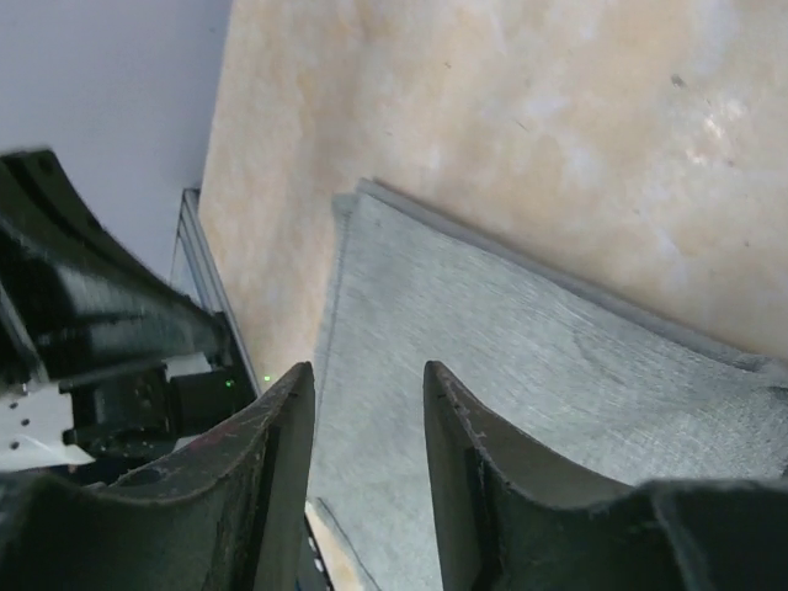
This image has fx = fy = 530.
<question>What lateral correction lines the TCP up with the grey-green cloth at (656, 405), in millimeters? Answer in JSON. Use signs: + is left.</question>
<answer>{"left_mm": -97}</answer>
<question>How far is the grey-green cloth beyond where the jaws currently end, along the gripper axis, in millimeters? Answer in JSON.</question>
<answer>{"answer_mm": 8}</answer>
